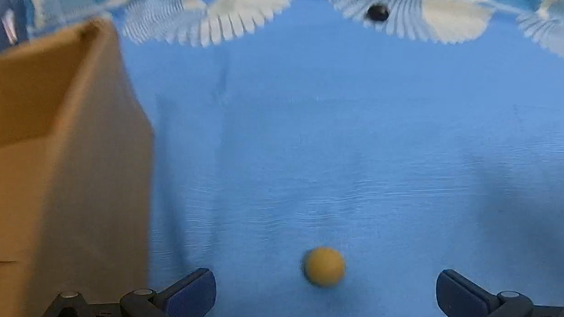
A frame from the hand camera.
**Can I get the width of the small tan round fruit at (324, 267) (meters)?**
About 0.031 meters across.

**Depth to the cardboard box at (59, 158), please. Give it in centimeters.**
Looks like 12.3 centimeters.

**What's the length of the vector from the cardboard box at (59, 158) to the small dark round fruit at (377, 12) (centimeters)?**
Roughly 39.8 centimeters.

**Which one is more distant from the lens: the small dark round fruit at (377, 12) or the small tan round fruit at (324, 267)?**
Probably the small dark round fruit.

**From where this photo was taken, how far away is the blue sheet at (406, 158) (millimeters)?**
291 millimeters from the camera.

